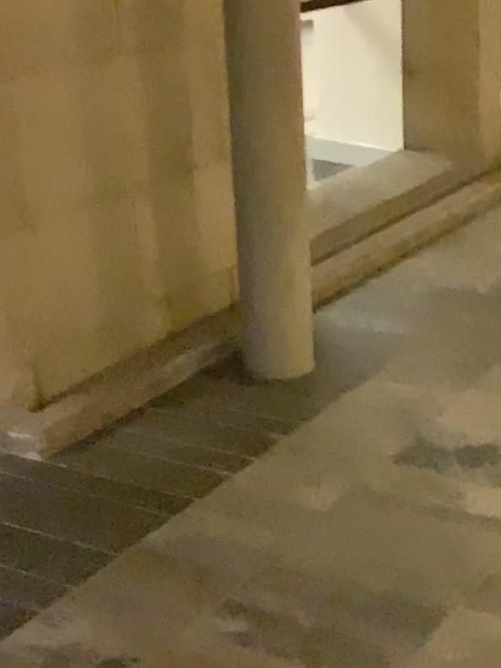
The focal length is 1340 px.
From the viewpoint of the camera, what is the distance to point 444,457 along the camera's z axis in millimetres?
3445

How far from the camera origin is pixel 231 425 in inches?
146

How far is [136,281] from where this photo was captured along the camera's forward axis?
4.29 metres

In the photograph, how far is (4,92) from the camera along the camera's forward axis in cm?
366

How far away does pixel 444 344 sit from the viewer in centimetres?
421

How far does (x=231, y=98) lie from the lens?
3.97 metres

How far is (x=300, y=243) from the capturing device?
3.91 metres

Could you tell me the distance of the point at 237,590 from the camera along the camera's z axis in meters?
2.88

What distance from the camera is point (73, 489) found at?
3.39m

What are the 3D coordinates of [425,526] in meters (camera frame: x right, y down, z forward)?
(0.41, 0.45, 3.10)
